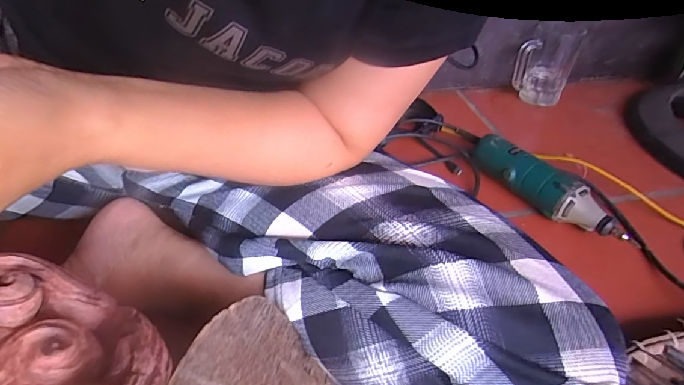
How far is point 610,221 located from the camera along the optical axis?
1.469 feet

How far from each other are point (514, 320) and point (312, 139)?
0.171m

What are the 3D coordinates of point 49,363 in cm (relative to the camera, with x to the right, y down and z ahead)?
(-11.4, 6.7, 16.1)

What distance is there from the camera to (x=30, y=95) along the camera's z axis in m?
0.144

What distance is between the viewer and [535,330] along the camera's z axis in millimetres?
238

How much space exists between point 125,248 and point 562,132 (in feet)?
2.198

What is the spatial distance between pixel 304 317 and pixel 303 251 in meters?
0.046

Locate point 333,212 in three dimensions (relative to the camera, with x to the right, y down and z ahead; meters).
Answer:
(-0.006, 0.015, 0.303)

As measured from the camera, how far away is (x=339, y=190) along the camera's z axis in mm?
314

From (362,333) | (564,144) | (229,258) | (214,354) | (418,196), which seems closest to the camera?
(214,354)

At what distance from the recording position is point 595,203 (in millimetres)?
453

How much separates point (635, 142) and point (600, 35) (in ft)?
0.665

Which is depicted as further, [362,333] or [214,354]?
[362,333]

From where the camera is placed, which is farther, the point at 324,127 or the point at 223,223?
the point at 223,223

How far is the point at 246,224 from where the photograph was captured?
0.341 metres

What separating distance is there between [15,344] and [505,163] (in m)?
0.503

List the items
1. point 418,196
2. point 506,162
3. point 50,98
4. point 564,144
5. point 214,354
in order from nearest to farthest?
point 50,98 < point 214,354 < point 418,196 < point 506,162 < point 564,144

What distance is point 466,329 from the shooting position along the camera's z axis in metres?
0.237

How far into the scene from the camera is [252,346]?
25.9 centimetres

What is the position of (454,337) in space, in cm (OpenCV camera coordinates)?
(6.4, 8.3, 23.6)

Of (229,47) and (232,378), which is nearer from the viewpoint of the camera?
(229,47)

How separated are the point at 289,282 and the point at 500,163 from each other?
343mm

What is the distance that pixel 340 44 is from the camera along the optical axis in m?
0.233
